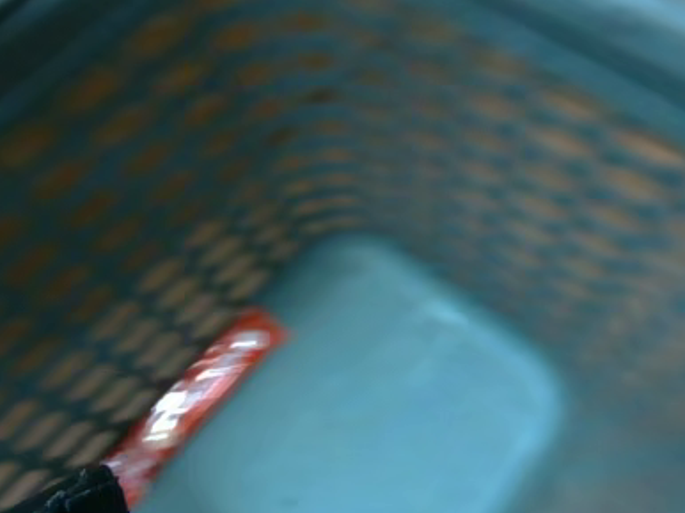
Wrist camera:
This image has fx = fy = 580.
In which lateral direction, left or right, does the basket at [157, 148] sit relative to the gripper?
left
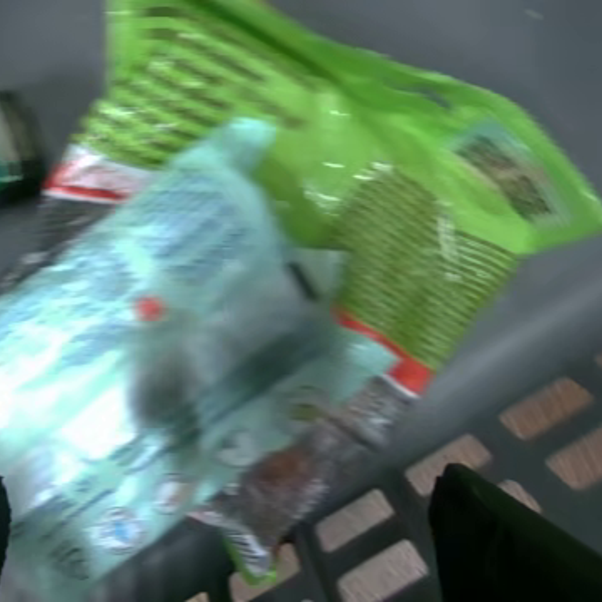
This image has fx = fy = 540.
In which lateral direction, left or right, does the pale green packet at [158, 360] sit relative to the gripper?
left
